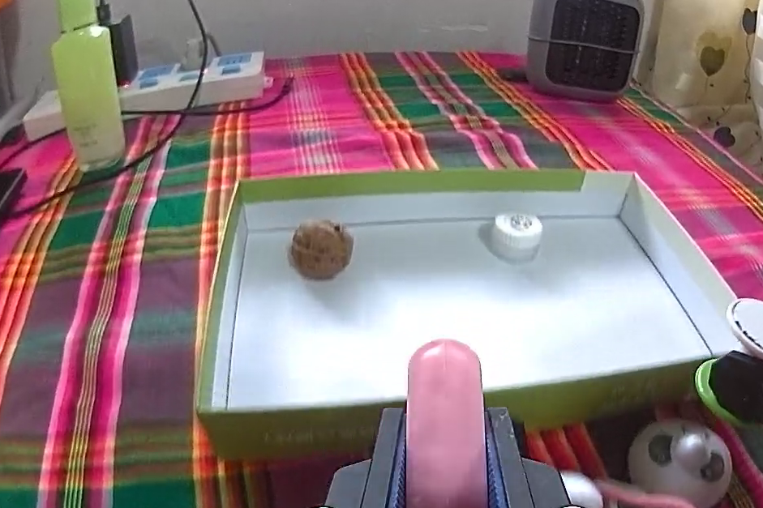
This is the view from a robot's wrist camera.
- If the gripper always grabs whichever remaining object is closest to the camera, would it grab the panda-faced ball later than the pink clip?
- yes
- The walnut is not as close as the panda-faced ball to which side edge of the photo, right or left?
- right
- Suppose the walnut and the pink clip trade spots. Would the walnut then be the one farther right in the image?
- yes
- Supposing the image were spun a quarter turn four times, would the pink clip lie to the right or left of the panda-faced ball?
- left
